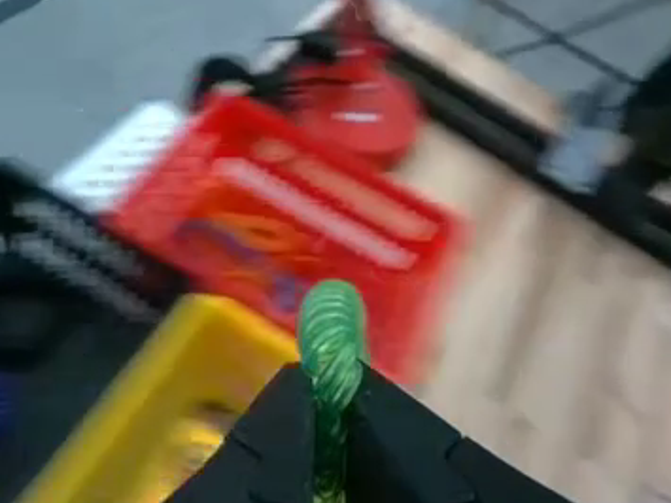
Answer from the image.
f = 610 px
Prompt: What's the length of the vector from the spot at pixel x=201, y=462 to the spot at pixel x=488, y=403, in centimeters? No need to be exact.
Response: approx. 33 cm

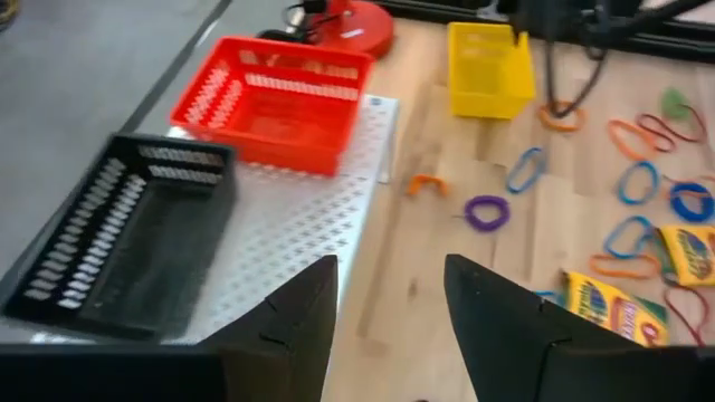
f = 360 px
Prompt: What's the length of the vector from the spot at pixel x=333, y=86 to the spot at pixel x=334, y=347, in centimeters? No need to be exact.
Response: approx. 27 cm

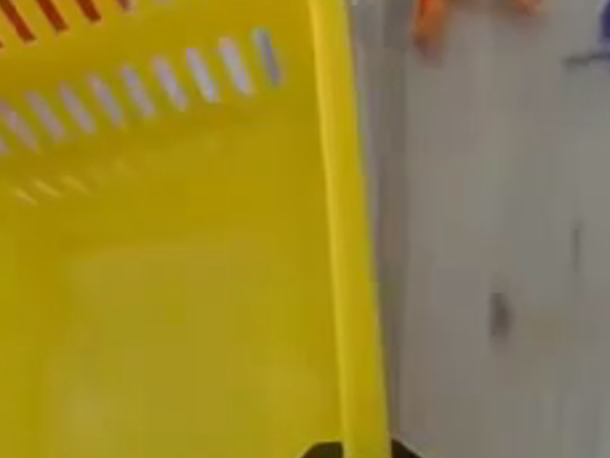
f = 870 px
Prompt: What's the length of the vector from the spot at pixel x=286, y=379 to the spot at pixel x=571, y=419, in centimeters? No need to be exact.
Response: approx. 16 cm

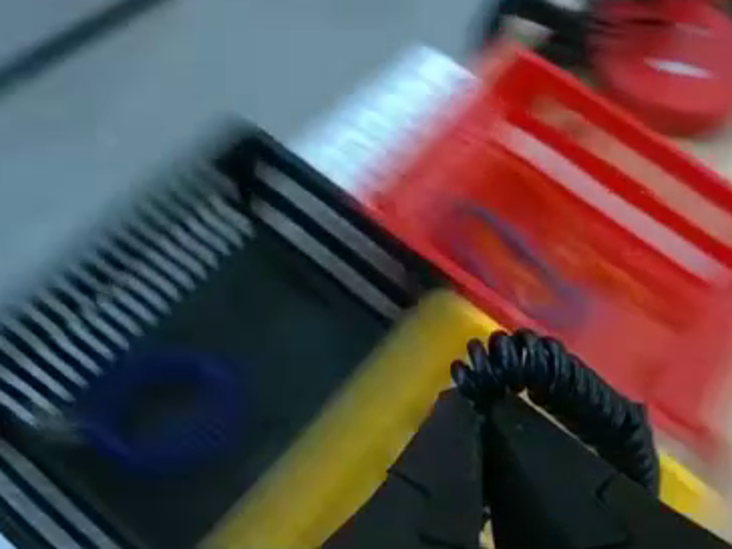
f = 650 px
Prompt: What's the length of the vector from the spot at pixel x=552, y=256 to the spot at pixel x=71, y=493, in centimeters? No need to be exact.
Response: approx. 22 cm

